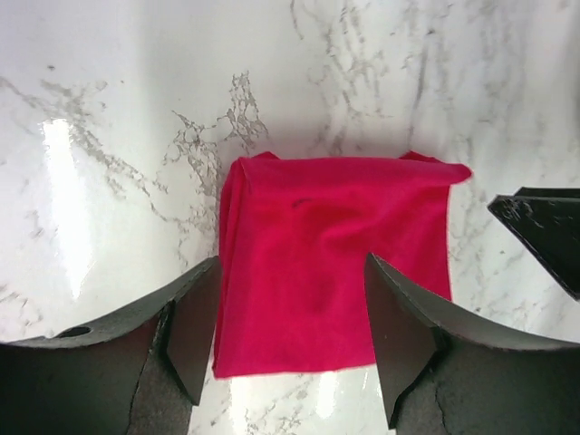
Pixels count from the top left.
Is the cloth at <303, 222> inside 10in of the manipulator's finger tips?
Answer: Yep.
